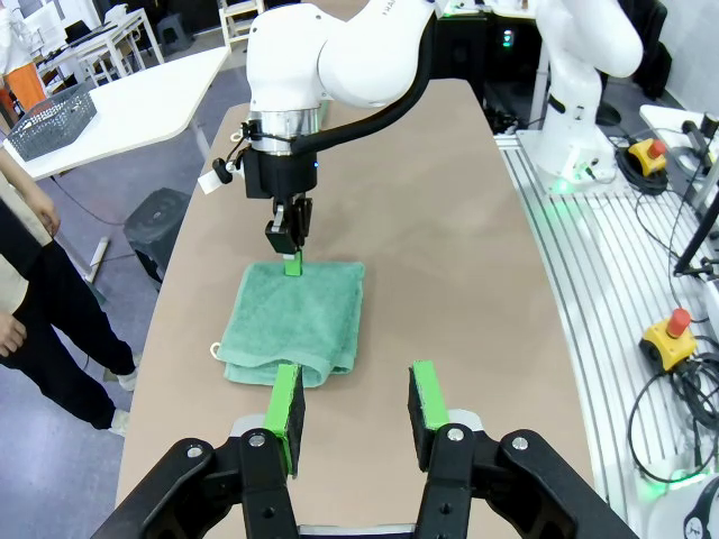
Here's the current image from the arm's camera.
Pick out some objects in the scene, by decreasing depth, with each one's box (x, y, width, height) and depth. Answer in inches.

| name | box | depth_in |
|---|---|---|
| white chair | [126, 29, 20, 42] | 104.4 |
| white chair | [79, 51, 54, 37] | 103.2 |
| white table | [39, 9, 125, 68] | 85.5 |
| black stool | [124, 188, 67, 102] | 52.4 |
| white table | [3, 47, 226, 235] | 41.4 |
| gray plastic basket | [8, 84, 89, 77] | 37.0 |
| white table | [640, 106, 79, 105] | 33.2 |
| green towel | [216, 262, 148, 125] | 20.6 |

